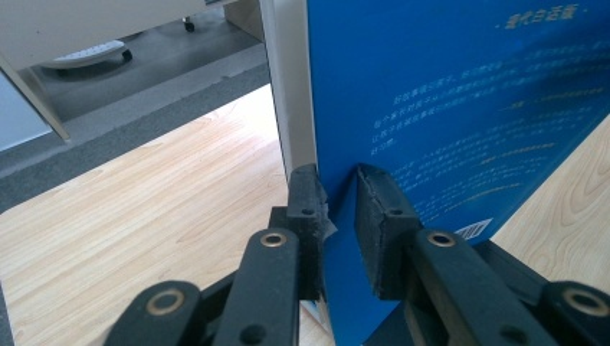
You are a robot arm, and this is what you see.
Please tell me the depth of the point at 353,52 as seen from the camera. Reply in plain English.
About 95 millimetres from the camera.

Check: the point at 505,129 nearer than 300 millimetres to camera?
yes

Depth of the point at 489,153 minus depth of the point at 397,77? Reply in plain English.
Around 59 millimetres deeper.

